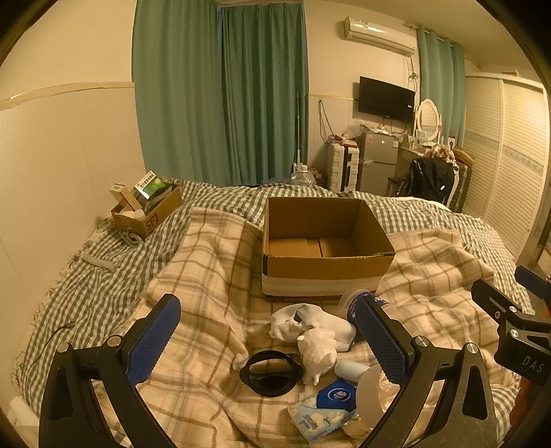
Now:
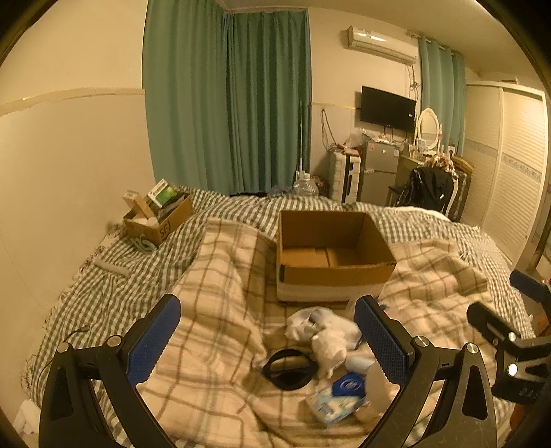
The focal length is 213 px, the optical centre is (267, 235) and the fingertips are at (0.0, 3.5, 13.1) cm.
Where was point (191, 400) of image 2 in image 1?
[158, 404]
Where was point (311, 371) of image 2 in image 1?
[294, 376]
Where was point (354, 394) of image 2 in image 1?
[341, 406]
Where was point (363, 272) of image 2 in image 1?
[358, 263]
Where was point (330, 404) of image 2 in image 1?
[313, 417]
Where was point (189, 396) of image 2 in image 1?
[157, 398]
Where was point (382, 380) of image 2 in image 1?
[375, 389]
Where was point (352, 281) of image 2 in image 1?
[346, 273]
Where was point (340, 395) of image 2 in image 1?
[325, 407]
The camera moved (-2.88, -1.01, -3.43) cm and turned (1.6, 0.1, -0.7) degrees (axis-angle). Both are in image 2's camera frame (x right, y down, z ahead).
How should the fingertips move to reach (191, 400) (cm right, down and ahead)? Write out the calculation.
In image 1: (158, 404)
Lens distortion: too large to triangulate
Depth by eye ≈ 17.8 cm
Right of the camera ≈ -8.7 cm
Down from the camera ≈ 19.0 cm
Offset = (right, down, depth) − fingertips = (-8.7, 19.0, 17.8) − (0.0, 3.5, 13.1) = (-8.7, 15.5, 4.7) cm
Would closing now pinch that exact spot? no
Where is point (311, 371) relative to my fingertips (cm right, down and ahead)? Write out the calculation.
In image 1: (294, 376)
Lens distortion: too large to triangulate
Depth by eye ≈ 23.9 cm
Right of the camera ≈ 6.0 cm
Down from the camera ≈ 18.2 cm
Offset = (right, down, depth) − fingertips = (6.0, 18.2, 23.9) − (0.0, 3.5, 13.1) = (6.0, 14.7, 10.8) cm
Would closing now pinch that exact spot? no
